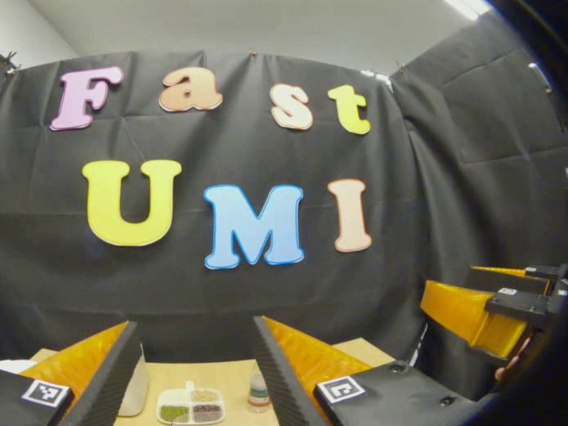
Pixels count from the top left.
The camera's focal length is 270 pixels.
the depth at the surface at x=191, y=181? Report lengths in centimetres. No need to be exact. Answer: Depth: 85 cm.
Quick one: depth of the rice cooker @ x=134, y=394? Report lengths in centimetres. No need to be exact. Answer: Roughly 40 cm from the viewpoint.
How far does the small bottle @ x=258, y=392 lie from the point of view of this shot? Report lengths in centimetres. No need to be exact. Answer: Estimated at 48 cm.
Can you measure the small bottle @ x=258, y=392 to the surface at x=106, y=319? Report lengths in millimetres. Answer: Somewhere around 611 mm.
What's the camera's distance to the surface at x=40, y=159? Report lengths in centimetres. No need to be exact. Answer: 62 cm or so.
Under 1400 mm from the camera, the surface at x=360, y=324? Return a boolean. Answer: True
